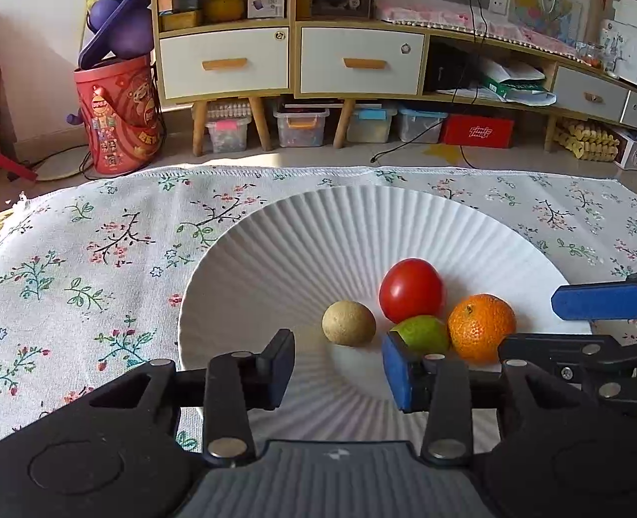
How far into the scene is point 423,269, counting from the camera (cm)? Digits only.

19.2

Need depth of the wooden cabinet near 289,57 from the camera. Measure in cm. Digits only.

90.9

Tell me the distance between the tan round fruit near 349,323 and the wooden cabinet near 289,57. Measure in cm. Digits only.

93.8

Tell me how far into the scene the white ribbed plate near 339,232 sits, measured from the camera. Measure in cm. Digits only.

23.1

